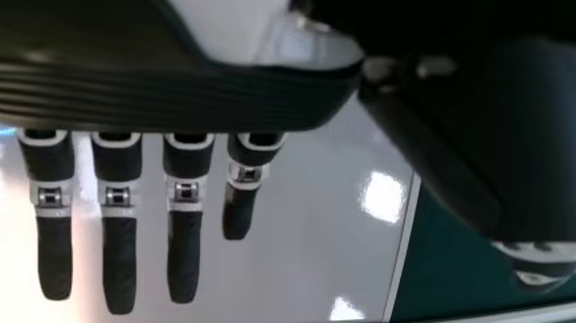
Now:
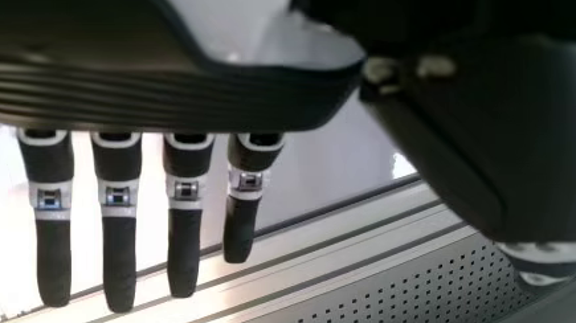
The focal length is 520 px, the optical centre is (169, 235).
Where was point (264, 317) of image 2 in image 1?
out of view
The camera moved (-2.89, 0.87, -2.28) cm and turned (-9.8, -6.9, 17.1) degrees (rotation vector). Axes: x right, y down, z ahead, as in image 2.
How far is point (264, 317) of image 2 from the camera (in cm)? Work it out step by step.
Same point in image 1: out of view, so can't triangulate
Depth by eye ≈ 66.0 cm
